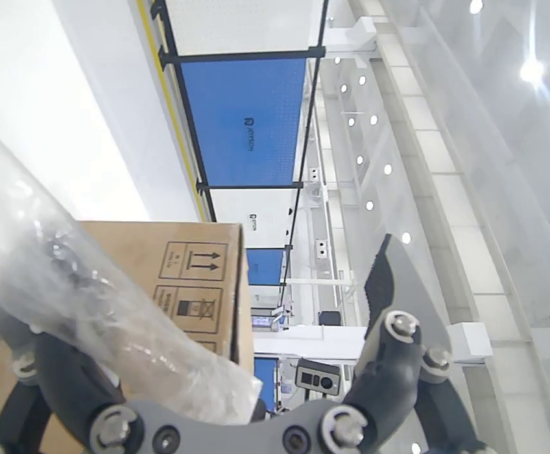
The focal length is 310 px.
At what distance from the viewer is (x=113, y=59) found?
55.50 inches

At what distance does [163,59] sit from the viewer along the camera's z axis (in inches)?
81.27

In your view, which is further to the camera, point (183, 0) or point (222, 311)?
point (183, 0)

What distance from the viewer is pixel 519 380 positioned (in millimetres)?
5153

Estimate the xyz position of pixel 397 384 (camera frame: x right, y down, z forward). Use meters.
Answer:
(0.028, 0.036, 0.074)

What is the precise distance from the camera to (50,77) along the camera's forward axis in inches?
9.27

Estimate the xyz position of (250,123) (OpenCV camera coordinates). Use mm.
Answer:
(-203, -882, 2623)

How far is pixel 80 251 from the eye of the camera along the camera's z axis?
0.312 feet

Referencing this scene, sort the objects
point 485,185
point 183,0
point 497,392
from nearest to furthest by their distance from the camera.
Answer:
point 183,0 → point 497,392 → point 485,185

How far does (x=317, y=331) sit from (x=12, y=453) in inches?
259.07

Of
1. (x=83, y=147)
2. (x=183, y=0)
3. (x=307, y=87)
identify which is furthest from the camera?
(x=307, y=87)

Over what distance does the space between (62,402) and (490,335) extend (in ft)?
21.723

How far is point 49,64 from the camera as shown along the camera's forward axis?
0.233 meters

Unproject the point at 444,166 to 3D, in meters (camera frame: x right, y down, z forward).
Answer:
(3.250, -1.174, 6.367)

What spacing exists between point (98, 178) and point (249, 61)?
2.180 metres

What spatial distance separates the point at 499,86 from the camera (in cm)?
551.8

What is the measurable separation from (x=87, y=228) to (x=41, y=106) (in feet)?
0.357

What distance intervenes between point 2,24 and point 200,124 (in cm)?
254.9

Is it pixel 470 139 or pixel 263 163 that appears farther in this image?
pixel 470 139

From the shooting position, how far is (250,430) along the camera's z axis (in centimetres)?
6.1

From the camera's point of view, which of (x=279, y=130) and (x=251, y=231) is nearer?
(x=279, y=130)

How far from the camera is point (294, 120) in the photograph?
2.641 m

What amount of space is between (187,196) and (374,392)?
9.509 ft
